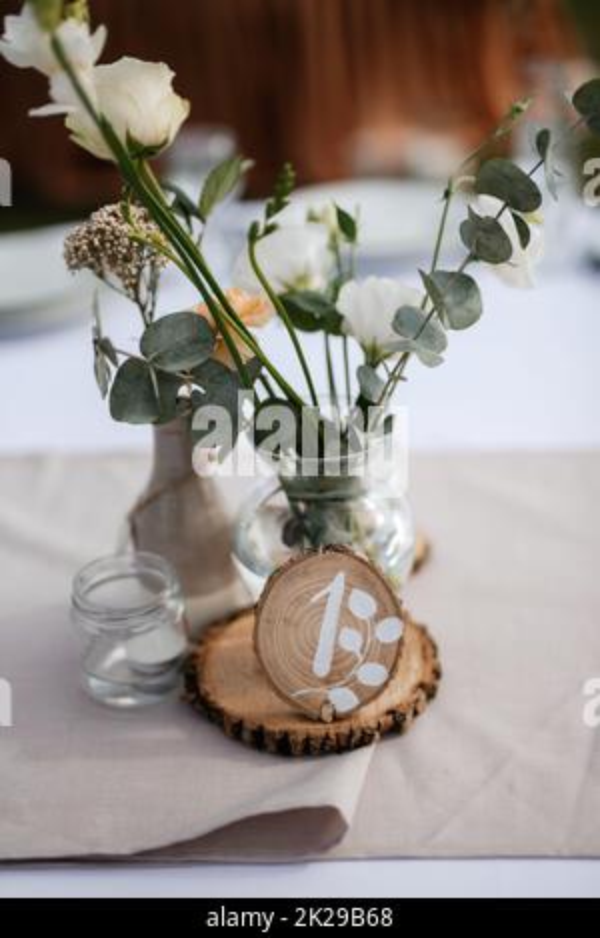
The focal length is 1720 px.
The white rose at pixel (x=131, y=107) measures 0.06 m across.
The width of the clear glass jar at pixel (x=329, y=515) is 0.11 m.
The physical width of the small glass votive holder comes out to 0.07 m.
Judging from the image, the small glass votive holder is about 0.09 m long.
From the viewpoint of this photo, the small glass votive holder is 1.03 m away.
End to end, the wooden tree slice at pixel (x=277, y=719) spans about 0.15 m.
